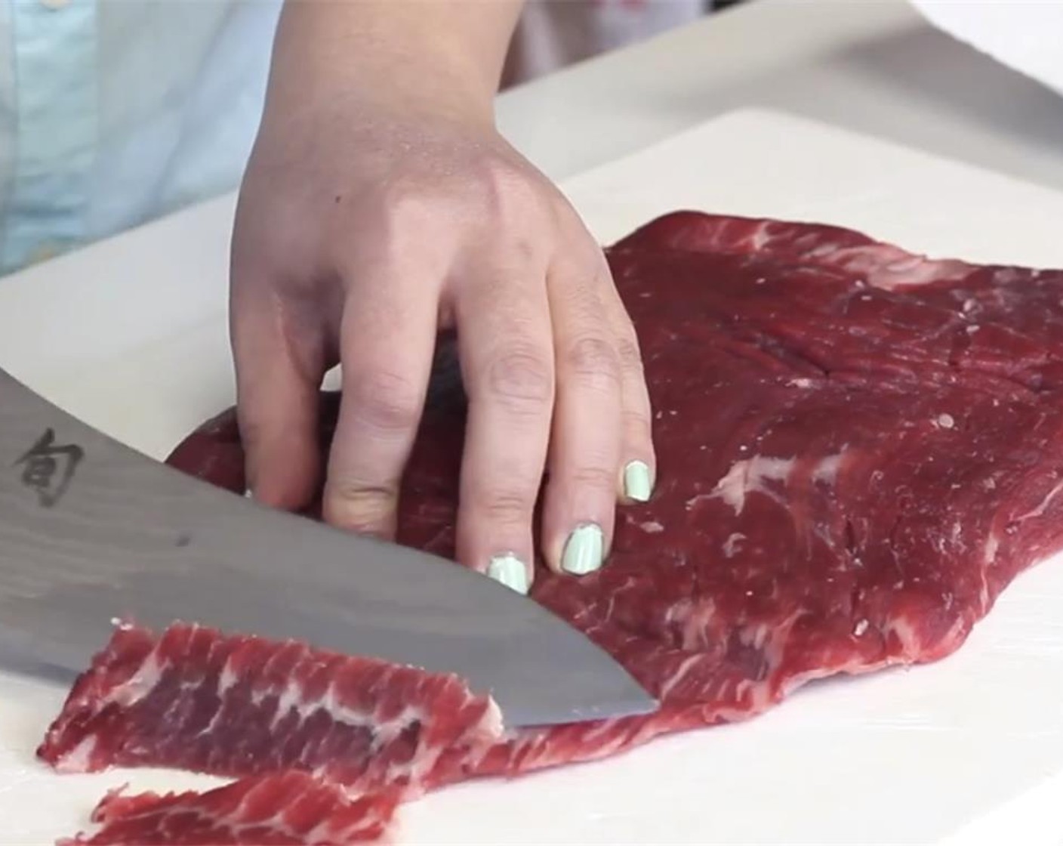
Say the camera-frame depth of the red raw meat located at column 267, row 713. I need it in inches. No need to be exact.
roughly 24 inches
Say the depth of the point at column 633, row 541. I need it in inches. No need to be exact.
roughly 25 inches
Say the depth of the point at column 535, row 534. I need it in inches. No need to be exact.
roughly 25 inches
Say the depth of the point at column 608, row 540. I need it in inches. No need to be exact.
roughly 25 inches
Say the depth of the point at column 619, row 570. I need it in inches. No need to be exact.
roughly 25 inches
